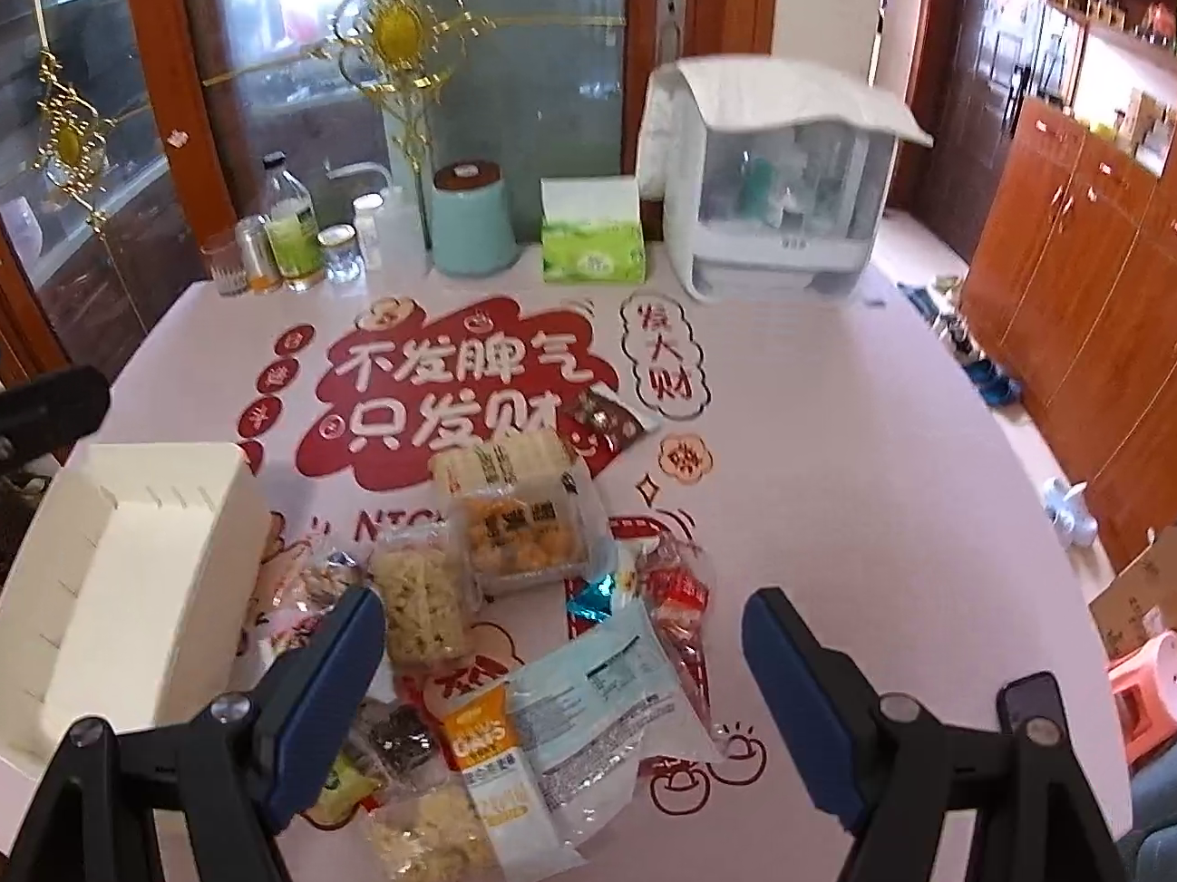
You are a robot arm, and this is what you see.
Operator: Check whether the width of the green tissue box is under 9.5 inches.
Robot: yes
Operator: Which one is more in the foreground, the green tissue box or the white appliance at x=770, y=158? Answer in a sentence.
Robot: The nearer to the camera, of the green tissue box and the white appliance at x=770, y=158, is the white appliance.
